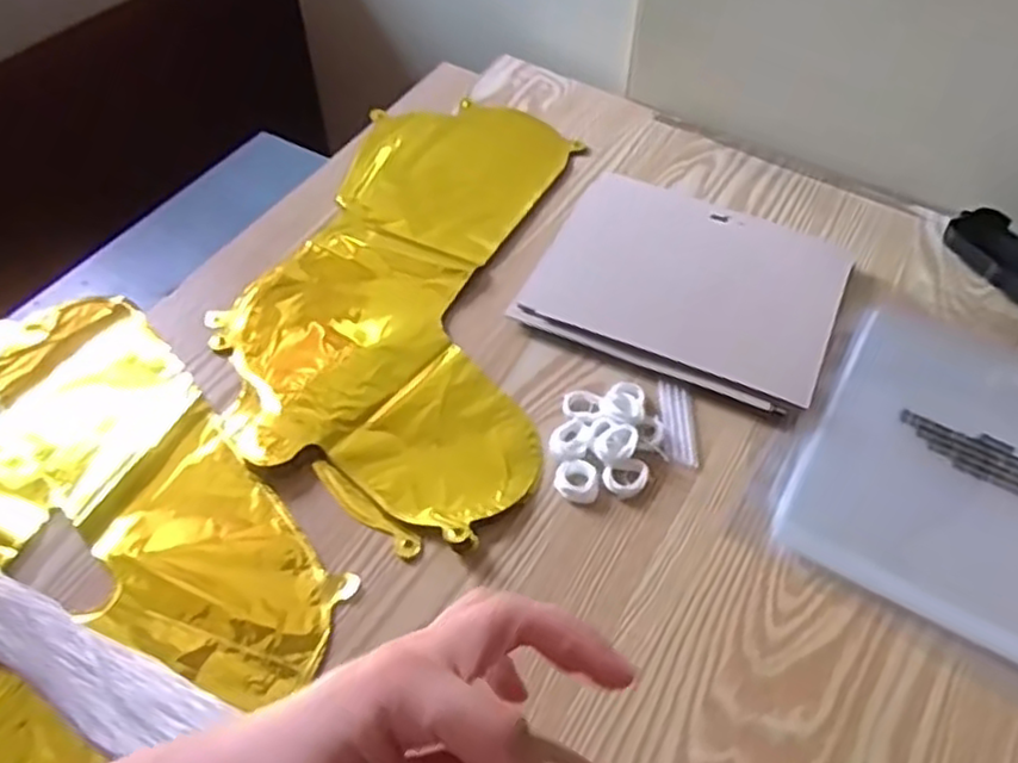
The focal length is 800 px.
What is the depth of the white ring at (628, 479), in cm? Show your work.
Edges: (601, 478), (648, 478)
True size ≈ 2.9 cm
Size in pixels = 648 - 601 = 47 px
Distance = focal length * true size / size in pixels = 800 * 2.9 / 47 = 49.4 cm
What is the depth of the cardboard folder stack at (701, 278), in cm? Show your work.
Edges: (548, 246), (828, 344)
True size ≈ 21.6 cm
Size in pixels = sqrt((828 - 548)^2 + (344 - 246)^2) = 297 px
Distance = focal length * true size / size in pixels = 800 * 21.6 / 297 = 58.2 cm
